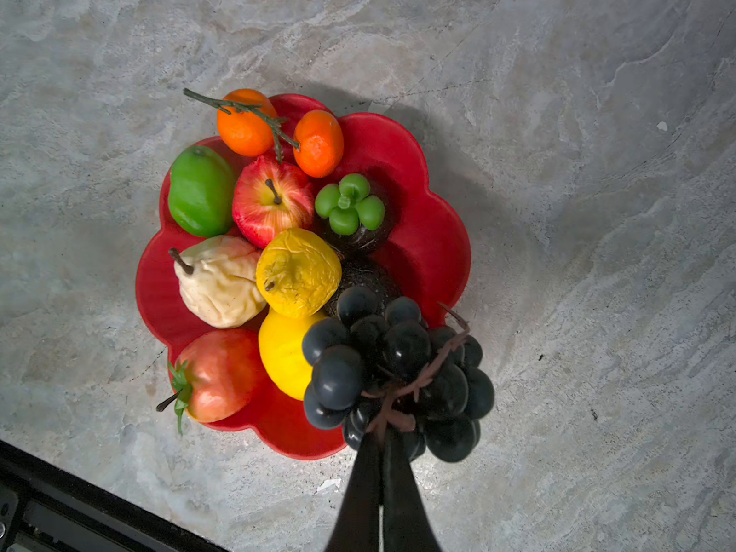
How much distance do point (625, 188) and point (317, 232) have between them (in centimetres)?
26.3

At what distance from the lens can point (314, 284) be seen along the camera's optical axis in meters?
0.195

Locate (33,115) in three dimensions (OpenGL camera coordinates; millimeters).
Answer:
(-342, 154, -331)

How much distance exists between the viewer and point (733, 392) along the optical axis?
238mm

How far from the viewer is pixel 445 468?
0.264 meters

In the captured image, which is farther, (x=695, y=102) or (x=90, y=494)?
(x=90, y=494)

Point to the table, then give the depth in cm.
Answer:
(642,286), 25.1 cm

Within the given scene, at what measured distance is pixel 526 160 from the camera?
0.268 metres

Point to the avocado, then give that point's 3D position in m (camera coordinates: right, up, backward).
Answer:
(364, 274), at (-0.002, 0.001, -0.227)

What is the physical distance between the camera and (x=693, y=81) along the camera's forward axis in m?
0.253

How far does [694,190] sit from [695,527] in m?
0.256

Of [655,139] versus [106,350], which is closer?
[655,139]

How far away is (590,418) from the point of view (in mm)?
251

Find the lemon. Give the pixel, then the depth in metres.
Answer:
(281, 355), 0.220 metres

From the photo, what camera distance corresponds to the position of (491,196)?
0.270 metres

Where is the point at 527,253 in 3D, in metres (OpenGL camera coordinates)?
(0.139, 0.018, -0.264)

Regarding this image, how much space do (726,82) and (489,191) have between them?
21.7 cm

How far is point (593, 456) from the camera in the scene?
9.83 inches

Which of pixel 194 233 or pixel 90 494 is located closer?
pixel 194 233

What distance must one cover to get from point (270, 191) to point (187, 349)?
0.385 ft
